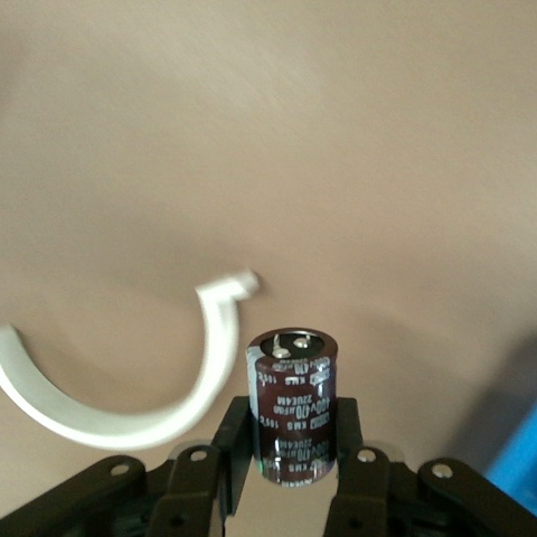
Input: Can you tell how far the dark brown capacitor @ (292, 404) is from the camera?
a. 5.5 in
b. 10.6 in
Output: a
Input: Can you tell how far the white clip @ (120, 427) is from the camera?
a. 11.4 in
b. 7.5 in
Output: a
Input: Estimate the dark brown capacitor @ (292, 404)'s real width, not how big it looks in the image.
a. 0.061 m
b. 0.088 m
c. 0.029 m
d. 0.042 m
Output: c
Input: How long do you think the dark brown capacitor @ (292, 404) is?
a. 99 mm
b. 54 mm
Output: b
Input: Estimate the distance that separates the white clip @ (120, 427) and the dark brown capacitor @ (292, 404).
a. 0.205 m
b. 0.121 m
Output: a
